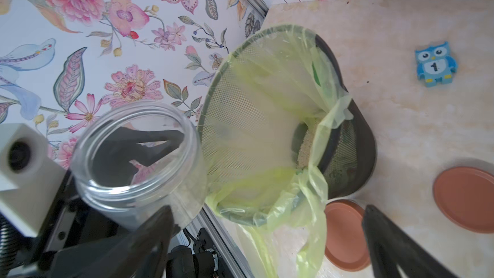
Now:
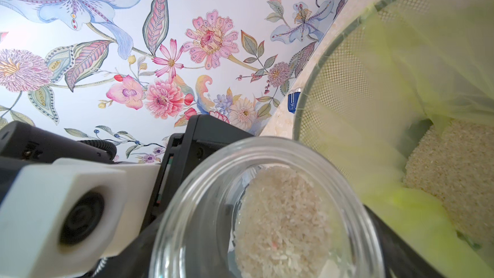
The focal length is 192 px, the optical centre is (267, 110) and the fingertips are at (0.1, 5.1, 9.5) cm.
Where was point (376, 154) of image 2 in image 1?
[271, 152]
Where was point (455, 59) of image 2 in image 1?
[286, 80]
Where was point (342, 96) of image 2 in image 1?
[233, 113]
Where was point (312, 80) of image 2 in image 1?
[207, 104]
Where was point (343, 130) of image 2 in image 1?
[237, 136]
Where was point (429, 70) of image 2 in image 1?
[279, 88]
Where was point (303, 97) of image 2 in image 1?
[201, 117]
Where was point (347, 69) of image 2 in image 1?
[231, 94]
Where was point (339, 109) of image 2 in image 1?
[232, 121]
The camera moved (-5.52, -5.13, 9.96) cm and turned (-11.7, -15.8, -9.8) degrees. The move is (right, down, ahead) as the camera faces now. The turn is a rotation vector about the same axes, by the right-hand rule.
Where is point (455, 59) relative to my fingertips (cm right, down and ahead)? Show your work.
Same point in image 1: (286, 80)
Lens distortion: small
Without the rotation = (286, 80) rotated by (11.7, 15.8, 9.8) degrees = (354, 43)
Parallax in x = 354 − 455 = -101 px
Pixels from centre = 354 − 267 = 87 px
Depth = (focal length × move right − pixels from centre × move ahead) / parallax = (192 × (-5.52) − 87 × 9.96) / (-101) = (-1059.84 − 866.52) / (-101) = -1926.36 / (-101) = 19.1 cm
Right of the camera ≈ 18.8 cm
Down from the camera ≈ -4.7 cm
From the fingertips = (right, down, depth) − fingertips = (18.8, -4.7, 19.1) − (0.1, 5.1, 9.5) = (18.7, -9.8, 9.6) cm
Between the fingers? no
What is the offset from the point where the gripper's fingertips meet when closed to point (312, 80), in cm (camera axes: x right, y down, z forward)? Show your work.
Same point in image 1: (207, 104)
Lens distortion: small
Without the rotation = (207, 104) rotated by (11.7, 15.8, 9.8) degrees = (266, 59)
Parallax in x = 266 − 312 = -46 px
Pixels from centre = 266 − 267 = -1 px
Depth = (focal length × move right − pixels from centre × move ahead) / parallax = (192 × (-5.52) − (-1) × 9.96) / (-46) = (-1059.84 − (-9.96)) / (-46) = -1049.88 / (-46) = 22.8 cm
Right of the camera ≈ 5.4 cm
Down from the camera ≈ -3.4 cm
From the fingertips = (right, down, depth) − fingertips = (5.4, -3.4, 22.8) − (0.1, 5.1, 9.5) = (5.3, -8.5, 13.3) cm
Between the fingers? no
